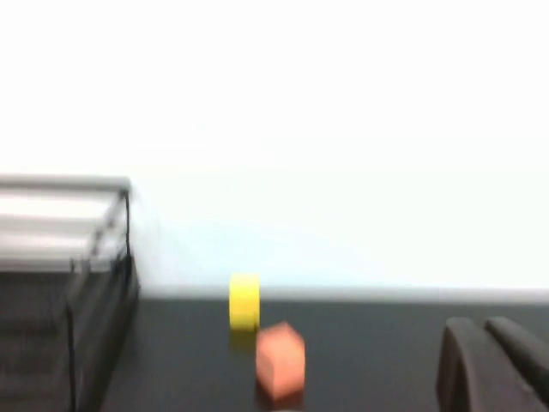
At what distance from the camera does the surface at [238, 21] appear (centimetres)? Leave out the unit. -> 56.5
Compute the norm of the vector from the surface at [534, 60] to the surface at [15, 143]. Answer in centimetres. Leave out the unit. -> 60.1
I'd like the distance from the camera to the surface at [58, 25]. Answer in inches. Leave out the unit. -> 22.0
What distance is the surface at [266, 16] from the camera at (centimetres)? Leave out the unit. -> 56.5
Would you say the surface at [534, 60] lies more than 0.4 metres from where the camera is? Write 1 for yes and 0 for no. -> 1
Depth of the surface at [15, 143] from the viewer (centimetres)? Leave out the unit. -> 60.6
